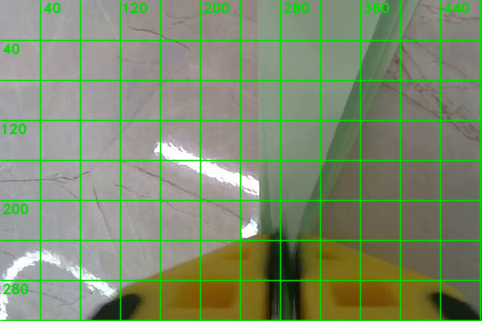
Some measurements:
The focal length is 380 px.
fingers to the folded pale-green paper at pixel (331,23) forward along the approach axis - 1.8 centimeters
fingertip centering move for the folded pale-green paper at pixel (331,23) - right: 1.1 centimeters and up: 5.2 centimeters
